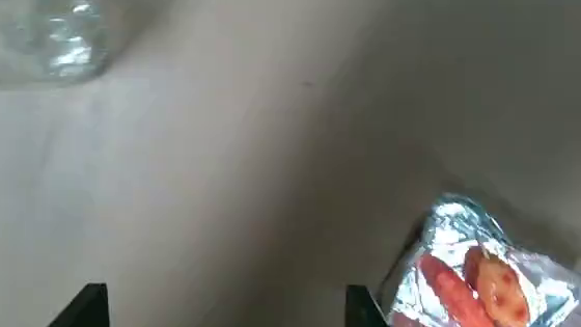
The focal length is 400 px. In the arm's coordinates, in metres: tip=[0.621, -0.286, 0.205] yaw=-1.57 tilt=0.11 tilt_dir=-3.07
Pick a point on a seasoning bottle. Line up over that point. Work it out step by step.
Seasoning bottle: at (43, 35)
Where the gripper would land: (243, 162)
Gap right in the image ~ -0.168 m
Gap up in the image ~ 0.110 m
Image right, in the arm's axes = (cos(yaw), sin(yaw)) = (cos(-1.57), sin(-1.57)) = (0.001, -1.000)
Image up, in the arm's axes = (-sin(yaw), cos(yaw)) = (1.000, 0.001)
Move = gap right * image right + gap up * image up = -0.168 * (0.001, -1.000) + 0.110 * (1.000, 0.001) = (0.110, 0.168) m
Target = tip + move = (0.621, -0.286) + (0.110, 0.168) = (0.731, -0.118) m
Length of the move = sqrt(0.110**2 + 0.168**2) = 0.201 m
Lined up to begin with (within 0.02 m)? 0.201 >= 0.02, so no
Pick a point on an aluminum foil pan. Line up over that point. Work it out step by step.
Aluminum foil pan: at (483, 283)
Where the gripper would land: (243, 162)
Gap right in the image ~ 0.224 m
Gap up in the image ~ -0.116 m
Image right, in the arm's axes = (cos(yaw), sin(yaw)) = (cos(-1.57), sin(-1.57)) = (0.001, -1.000)
Image up, in the arm's axes = (-sin(yaw), cos(yaw)) = (1.000, 0.001)
Move = gap right * image right + gap up * image up = 0.224 * (0.001, -1.000) + (-0.116) * (1.000, 0.001) = (-0.116, -0.224) m
Target = tip + move = (0.621, -0.286) + (-0.116, -0.224) = (0.505, -0.510) m
Length of the move = sqrt((-0.116)**2 + (-0.224)**2) = 0.252 m
Lined up to begin with (within 0.02 m)? 0.252 >= 0.02, so no
